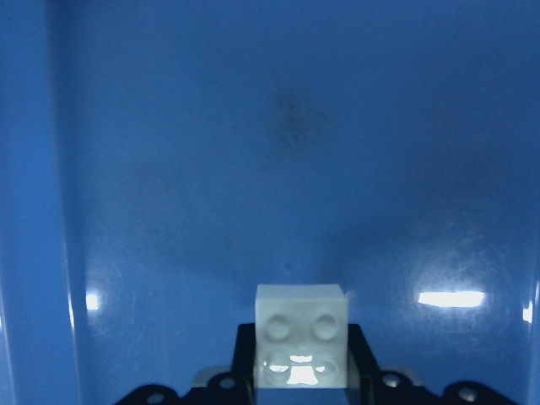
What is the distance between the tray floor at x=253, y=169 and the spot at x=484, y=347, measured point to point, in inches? The tray floor at x=253, y=169 and the spot at x=484, y=347 are 5.1 in apart.
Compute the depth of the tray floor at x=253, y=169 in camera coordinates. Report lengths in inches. Along the camera's viewing axis, the tray floor at x=253, y=169 is 6.6 in out.
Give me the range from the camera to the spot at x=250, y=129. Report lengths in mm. Seen from the camera, the spot at x=250, y=129 lies at a depth of 166 mm.
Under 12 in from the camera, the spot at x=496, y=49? yes
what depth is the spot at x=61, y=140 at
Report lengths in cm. Seen from the camera, the spot at x=61, y=140 lies at a depth of 17.4 cm.
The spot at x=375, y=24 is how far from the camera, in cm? Looking through the camera, the spot at x=375, y=24 is about 15.6 cm away.
